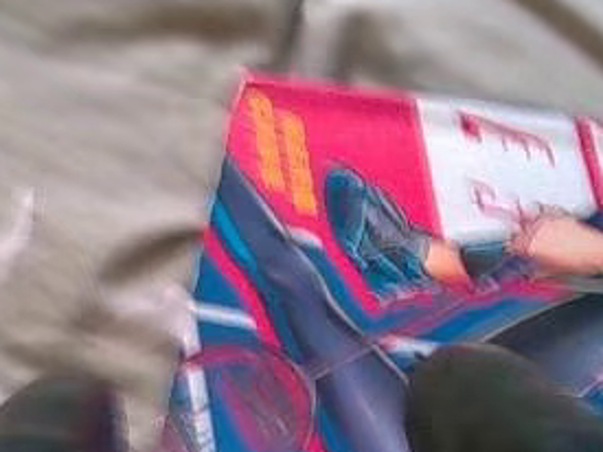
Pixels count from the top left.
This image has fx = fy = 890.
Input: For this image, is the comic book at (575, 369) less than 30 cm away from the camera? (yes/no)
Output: Yes.
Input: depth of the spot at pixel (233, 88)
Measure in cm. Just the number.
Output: 28.0
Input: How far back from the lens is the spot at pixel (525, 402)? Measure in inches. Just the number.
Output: 3.2
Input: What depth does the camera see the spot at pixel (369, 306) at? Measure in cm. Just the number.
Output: 22.2
